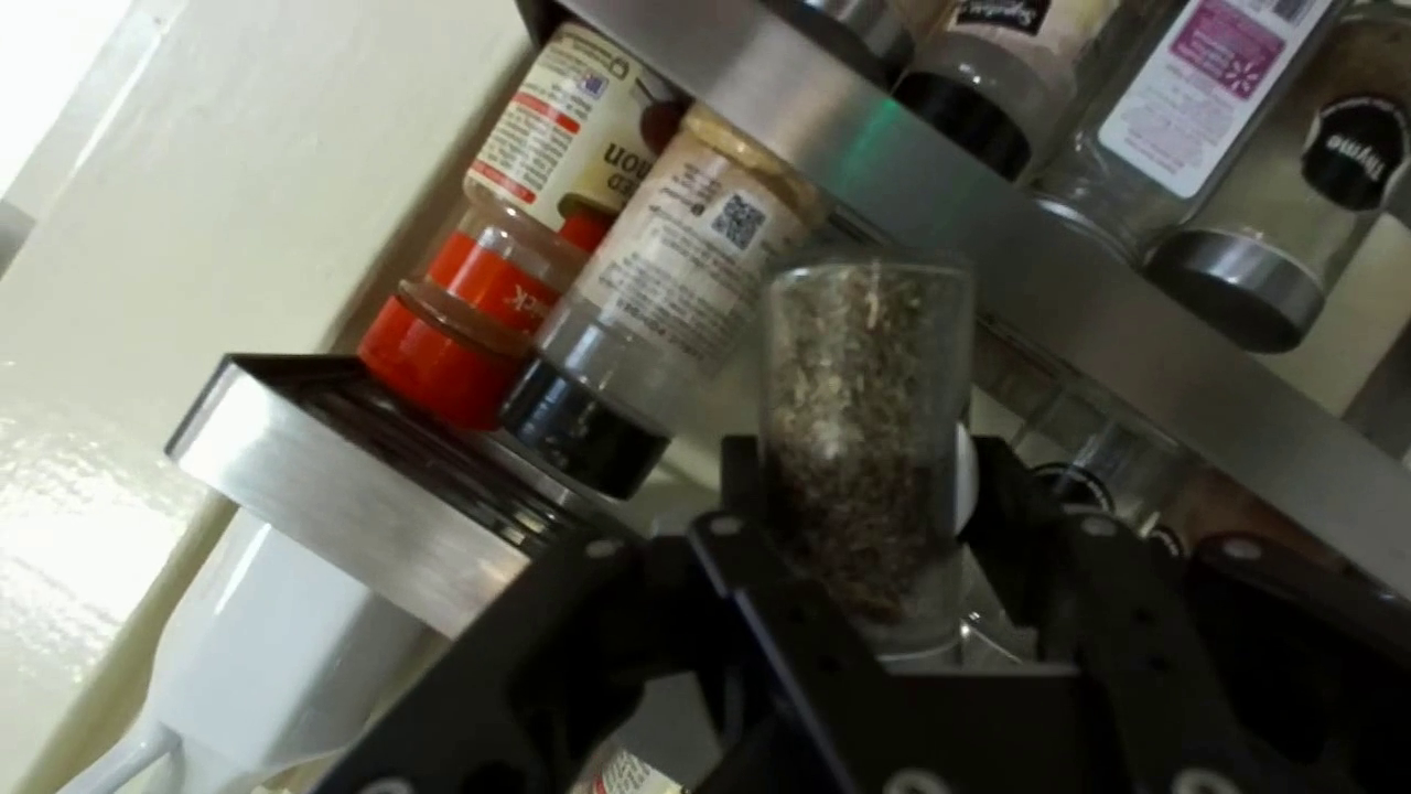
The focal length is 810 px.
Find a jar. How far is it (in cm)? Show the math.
Location: (1124, 180)
Opposite edges: (1131, 57), (1242, 138)
Span in pixels = sqrt((1242 - 1131)^2 + (138 - 57)^2) = 137 px
Actual span: about 3.6 cm
Depth = focal length * actual span / span in pixels = 810 * 3.6 / 137 = 21.3 cm
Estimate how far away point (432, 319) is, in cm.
20.9
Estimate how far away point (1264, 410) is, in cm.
18.3
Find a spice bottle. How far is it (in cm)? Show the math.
Location: (639, 334)
Opposite edges: (590, 260), (726, 354)
Span in pixels = sqrt((726 - 590)^2 + (354 - 260)^2) = 165 px
Actual span: about 4.0 cm
Depth = focal length * actual span / span in pixels = 810 * 4.0 / 165 = 19.6 cm
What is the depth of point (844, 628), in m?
0.094
